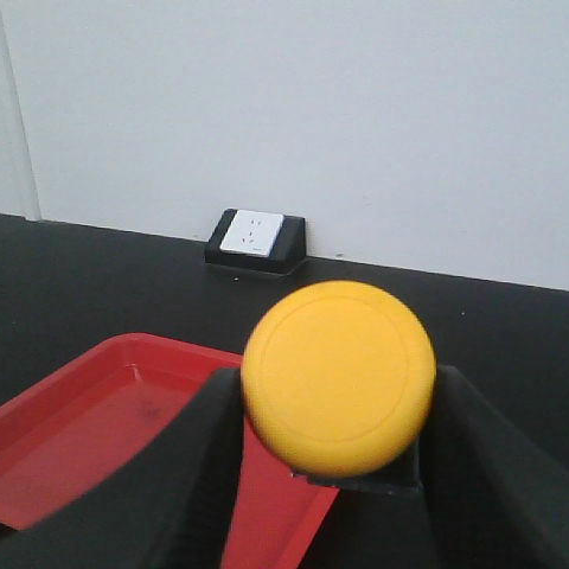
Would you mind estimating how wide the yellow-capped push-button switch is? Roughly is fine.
Around 36 millimetres
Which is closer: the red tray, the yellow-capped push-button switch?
The yellow-capped push-button switch
